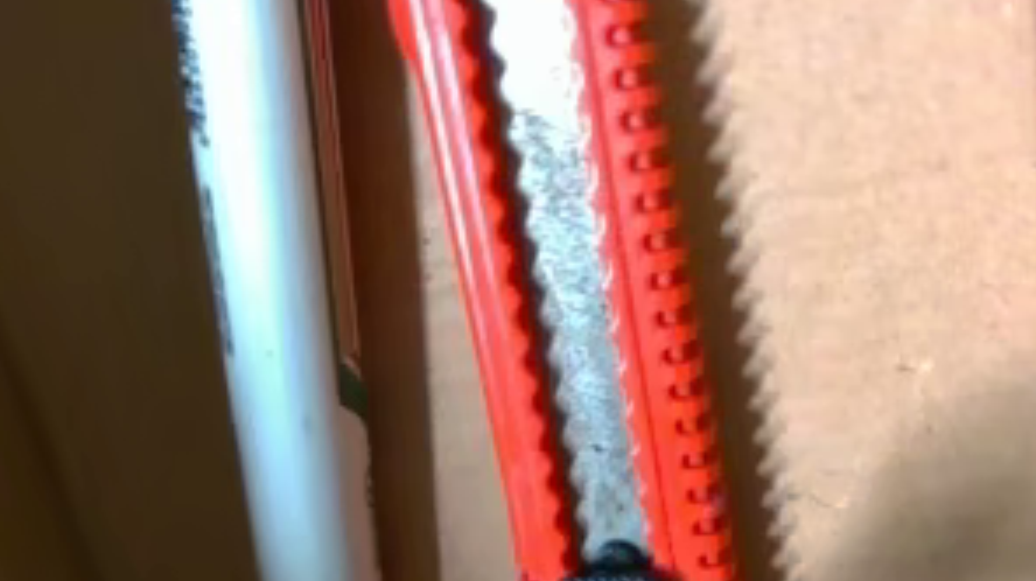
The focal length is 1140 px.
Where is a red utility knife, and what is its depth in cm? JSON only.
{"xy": [523, 15], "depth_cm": 11.3}
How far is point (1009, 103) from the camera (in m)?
0.111
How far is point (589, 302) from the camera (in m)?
0.121
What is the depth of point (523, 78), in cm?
11.5
